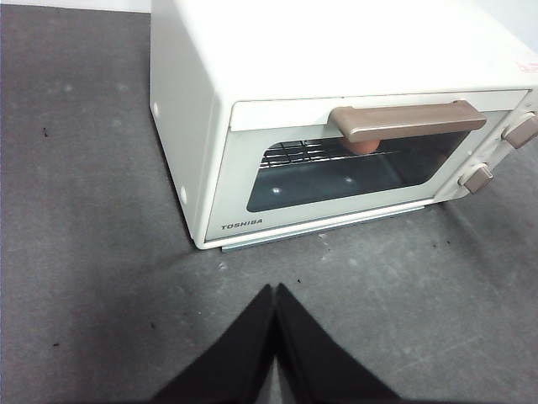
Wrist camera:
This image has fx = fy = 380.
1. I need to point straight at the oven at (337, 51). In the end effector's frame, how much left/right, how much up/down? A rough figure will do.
Move 2 inches right and 3 inches up.
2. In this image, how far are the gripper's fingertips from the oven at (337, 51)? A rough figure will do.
It's 9 inches.
